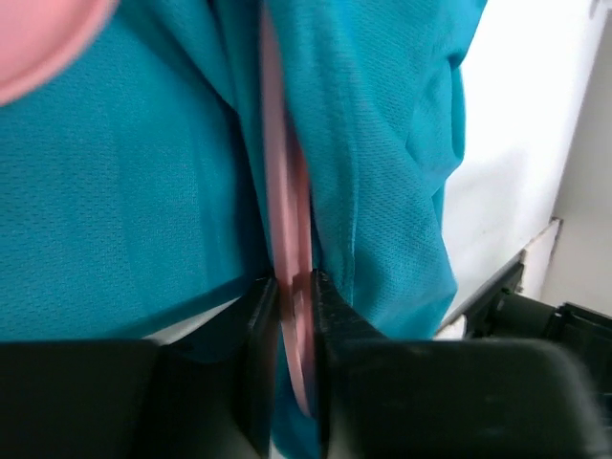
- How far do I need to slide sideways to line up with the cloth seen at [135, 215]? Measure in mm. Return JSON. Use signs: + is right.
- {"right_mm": -45}
